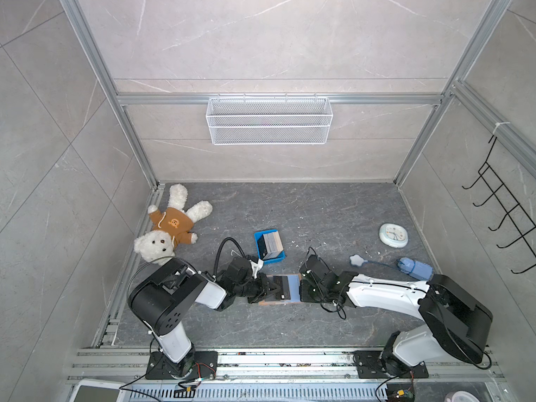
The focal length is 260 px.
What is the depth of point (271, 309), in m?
0.854
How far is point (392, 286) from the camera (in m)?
0.536
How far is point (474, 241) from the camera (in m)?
0.843
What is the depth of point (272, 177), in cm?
125.5
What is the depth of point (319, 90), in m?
0.925
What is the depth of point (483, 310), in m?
0.460
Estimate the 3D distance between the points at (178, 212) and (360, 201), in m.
0.791
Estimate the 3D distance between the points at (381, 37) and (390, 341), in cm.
89.9
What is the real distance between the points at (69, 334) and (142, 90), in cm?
82.1
